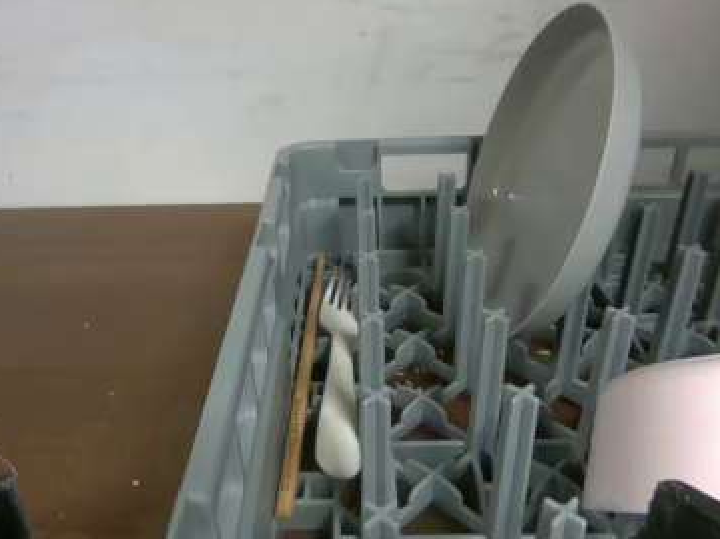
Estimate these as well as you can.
### Pick the farther one: the spot at pixel (622, 13) or the spot at pixel (207, 243).
spot at pixel (207, 243)

### Which lies at the greater depth: the spot at pixel (608, 291) or the spot at pixel (446, 357)?
spot at pixel (608, 291)

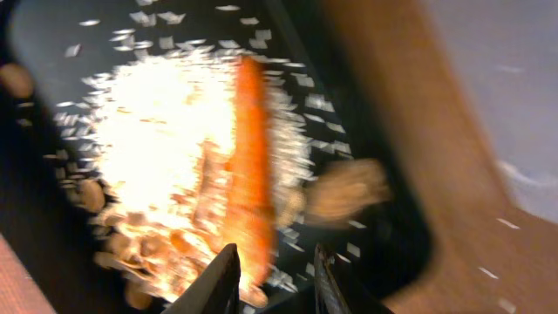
### Pick the farther one: the spot at pixel (132, 270) or the spot at pixel (540, 277).
spot at pixel (540, 277)

### Which lies at the greater depth: the spot at pixel (183, 99) or the spot at pixel (451, 260)?
spot at pixel (451, 260)

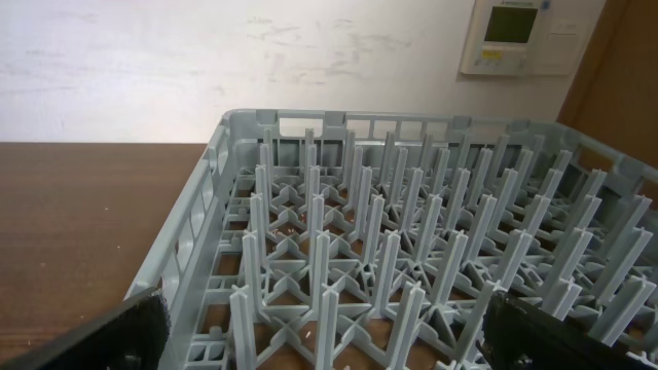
### Pick the farther one: the spot at pixel (61, 223) or the spot at pixel (276, 297).
spot at pixel (61, 223)

### Which lies at the greater depth: the spot at pixel (373, 102) or the spot at pixel (128, 168)?
spot at pixel (373, 102)

